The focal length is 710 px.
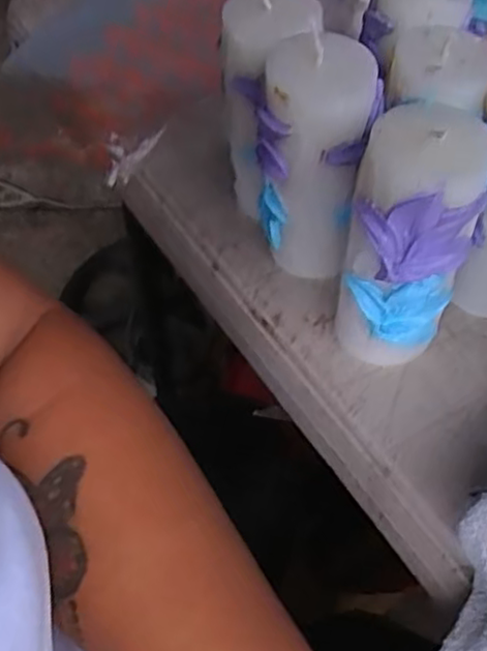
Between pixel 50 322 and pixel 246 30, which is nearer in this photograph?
pixel 50 322

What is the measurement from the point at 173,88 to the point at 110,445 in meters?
0.309

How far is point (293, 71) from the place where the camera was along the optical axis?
305 mm

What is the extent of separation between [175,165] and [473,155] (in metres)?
0.236

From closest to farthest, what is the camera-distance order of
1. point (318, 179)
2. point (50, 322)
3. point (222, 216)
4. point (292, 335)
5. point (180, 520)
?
point (180, 520) → point (50, 322) → point (318, 179) → point (292, 335) → point (222, 216)

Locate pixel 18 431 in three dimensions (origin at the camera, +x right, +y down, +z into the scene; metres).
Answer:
(-0.080, 0.038, 0.258)

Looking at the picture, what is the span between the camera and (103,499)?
0.250 m

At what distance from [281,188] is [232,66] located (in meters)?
0.065

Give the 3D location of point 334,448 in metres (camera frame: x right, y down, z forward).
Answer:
(0.044, 0.059, 0.331)

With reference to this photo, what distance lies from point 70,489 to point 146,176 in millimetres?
243

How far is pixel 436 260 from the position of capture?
276 millimetres

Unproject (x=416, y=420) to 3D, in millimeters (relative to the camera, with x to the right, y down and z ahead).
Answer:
(77, 43, 308)

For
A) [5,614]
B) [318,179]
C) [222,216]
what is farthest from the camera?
[222,216]

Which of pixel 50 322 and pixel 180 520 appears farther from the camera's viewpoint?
pixel 50 322

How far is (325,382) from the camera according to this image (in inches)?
12.94

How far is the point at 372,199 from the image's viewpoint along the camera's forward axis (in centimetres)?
27.0

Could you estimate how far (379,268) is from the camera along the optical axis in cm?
28.8

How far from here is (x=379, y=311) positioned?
302mm

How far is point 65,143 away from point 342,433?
279mm

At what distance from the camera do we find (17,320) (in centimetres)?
27.1

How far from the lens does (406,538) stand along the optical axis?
29.3 cm

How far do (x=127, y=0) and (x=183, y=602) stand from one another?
50.7 centimetres

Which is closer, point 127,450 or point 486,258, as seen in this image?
point 127,450
